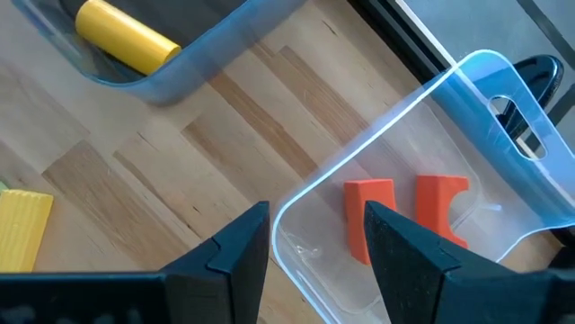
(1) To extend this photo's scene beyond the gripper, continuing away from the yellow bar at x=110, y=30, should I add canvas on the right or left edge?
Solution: right
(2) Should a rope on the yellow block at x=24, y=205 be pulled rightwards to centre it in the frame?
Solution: yes
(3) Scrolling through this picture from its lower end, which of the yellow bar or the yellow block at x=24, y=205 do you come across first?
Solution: the yellow block
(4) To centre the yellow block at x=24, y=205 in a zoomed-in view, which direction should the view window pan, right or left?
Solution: left
